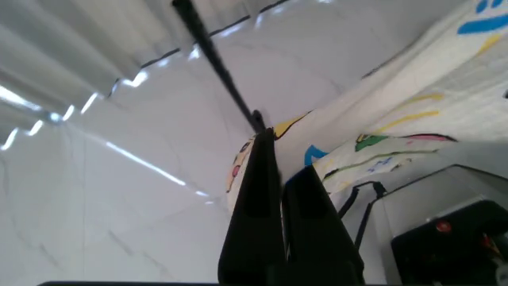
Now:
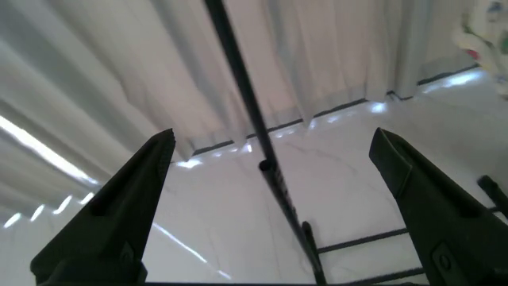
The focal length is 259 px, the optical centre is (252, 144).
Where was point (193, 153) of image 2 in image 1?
[138, 70]
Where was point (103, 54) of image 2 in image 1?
out of view
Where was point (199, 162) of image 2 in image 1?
[146, 75]
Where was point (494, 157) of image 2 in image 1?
[422, 28]
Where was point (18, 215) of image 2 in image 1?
out of view
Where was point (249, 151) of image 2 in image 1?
[197, 57]
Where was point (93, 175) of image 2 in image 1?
[33, 99]
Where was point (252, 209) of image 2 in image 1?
[205, 109]
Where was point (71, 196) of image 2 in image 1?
[15, 129]
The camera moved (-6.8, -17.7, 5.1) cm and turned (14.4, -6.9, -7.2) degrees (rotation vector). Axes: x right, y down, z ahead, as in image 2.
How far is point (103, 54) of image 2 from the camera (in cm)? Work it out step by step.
In image 1: out of view, so can't triangulate
Depth: about 103.3 cm
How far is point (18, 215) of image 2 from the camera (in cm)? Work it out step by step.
In image 1: out of view, so can't triangulate
Depth: about 161.2 cm
